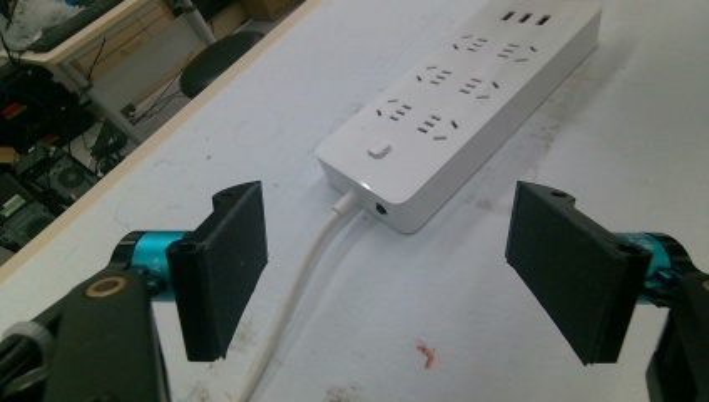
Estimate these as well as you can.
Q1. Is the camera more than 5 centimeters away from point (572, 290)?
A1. Yes.

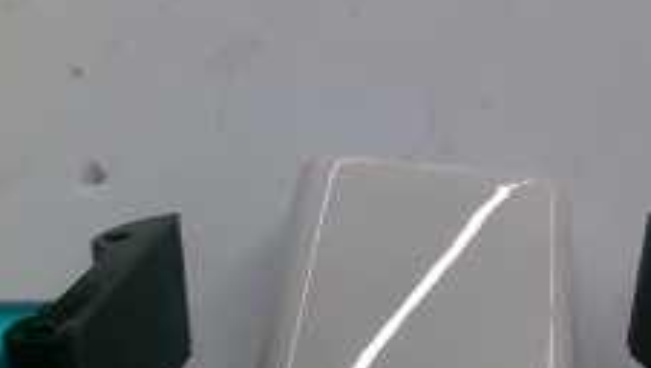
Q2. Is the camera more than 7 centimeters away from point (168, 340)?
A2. Yes.

